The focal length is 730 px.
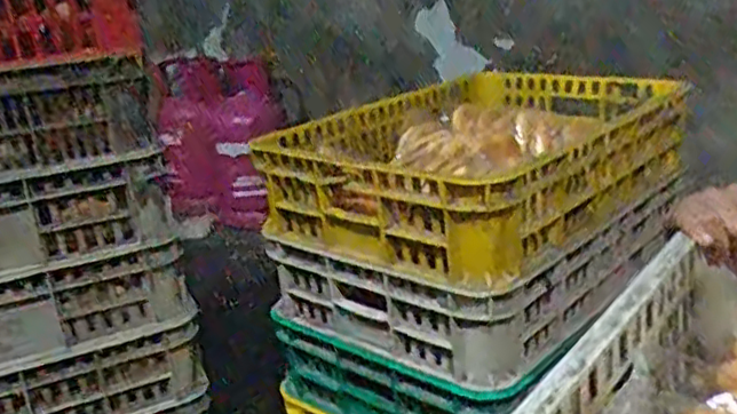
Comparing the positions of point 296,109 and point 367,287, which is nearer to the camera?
point 367,287

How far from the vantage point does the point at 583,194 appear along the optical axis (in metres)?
0.92

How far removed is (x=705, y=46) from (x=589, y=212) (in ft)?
1.24

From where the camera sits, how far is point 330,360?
1.07 m

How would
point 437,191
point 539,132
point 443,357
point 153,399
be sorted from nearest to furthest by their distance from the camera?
point 437,191, point 443,357, point 153,399, point 539,132

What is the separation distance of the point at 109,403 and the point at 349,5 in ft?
2.33

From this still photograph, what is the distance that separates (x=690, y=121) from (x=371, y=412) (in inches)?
26.53

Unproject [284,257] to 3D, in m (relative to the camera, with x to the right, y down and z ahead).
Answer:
(-0.128, 0.078, 1.112)

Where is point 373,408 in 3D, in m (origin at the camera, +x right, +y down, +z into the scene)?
(0.007, 0.286, 1.032)

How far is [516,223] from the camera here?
847mm

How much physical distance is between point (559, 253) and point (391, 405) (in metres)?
0.32

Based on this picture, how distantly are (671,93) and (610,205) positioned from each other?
263 millimetres

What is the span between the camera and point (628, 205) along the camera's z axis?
1.04 meters

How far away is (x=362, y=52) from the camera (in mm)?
1126

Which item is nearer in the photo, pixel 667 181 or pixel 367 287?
pixel 367 287

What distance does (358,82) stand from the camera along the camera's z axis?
1.18m

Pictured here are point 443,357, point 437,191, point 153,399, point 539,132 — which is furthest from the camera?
point 539,132

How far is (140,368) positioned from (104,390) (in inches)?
2.43

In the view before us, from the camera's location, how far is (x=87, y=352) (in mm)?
1100

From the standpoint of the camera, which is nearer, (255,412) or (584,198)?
(584,198)

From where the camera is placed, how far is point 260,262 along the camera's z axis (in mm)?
1157

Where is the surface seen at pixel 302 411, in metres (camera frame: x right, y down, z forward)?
(-0.103, 0.320, 1.143)

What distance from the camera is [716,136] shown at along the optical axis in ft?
3.87
